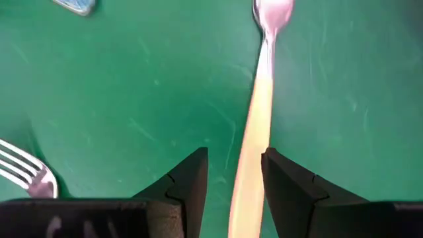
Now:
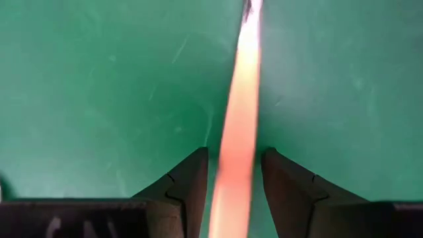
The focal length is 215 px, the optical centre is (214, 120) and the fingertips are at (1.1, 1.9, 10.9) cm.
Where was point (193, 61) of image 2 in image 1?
[221, 85]
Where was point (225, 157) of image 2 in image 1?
[244, 162]
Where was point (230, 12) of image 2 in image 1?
[251, 49]
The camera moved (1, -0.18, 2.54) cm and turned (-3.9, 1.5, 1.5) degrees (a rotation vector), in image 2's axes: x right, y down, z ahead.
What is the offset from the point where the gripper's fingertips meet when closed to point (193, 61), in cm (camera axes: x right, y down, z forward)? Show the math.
Match in image 1: (221, 85)
Lens distortion: small
With the camera's turn undone = (221, 85) rotated by (3.9, -1.5, -1.5) degrees = (214, 70)
Shift in x = 214 - 193 = 21 px
Pixels from centre = 214 - 214 = 0 px
Depth = (focal length · move right - pixels from centre · move ahead) / shift = (215 · 1 - 0 · 2.54) / 21 = (215 - 0) / 21 = 215 / 21 = 10.2 cm
Right of the camera = (x - centre x) · depth / focal length = (193 - 214) · 10.2 / 215 = -1.0 cm
Down from the camera = (y - centre y) · depth / focal length = (61 - 120) · 10.2 / 215 = -2.8 cm
Offset = (right, down, depth) - fingertips = (-1.0, -2.8, 10.2) - (1.1, 1.9, 10.9) = (-2.1, -4.7, -0.7) cm
If I closed now, would that point be between the fingertips? no
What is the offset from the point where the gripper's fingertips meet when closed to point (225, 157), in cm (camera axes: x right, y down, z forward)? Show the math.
Match in image 1: (244, 162)
Lens distortion: small
With the camera's turn undone = (244, 162) rotated by (3.9, -1.5, -1.5) degrees = (239, 146)
Shift in x = 239 - 225 = 14 px
Pixels from centre = 239 - 214 = 25 px
Depth = (focal length · move right - pixels from centre · move ahead) / shift = (215 · 1 - 25 · 2.54) / 14 = (215 - 63.5) / 14 = 151.5 / 14 = 10.8 cm
Right of the camera = (x - centre x) · depth / focal length = (225 - 214) · 10.8 / 215 = 0.6 cm
Down from the camera = (y - centre y) · depth / focal length = (157 - 120) · 10.8 / 215 = 1.9 cm
Offset = (right, down, depth) - fingertips = (0.6, 1.9, 10.8) - (1.1, 1.9, 10.9) = (-0.5, 0.0, -0.1) cm
If I closed now, would that point be between the fingertips? yes
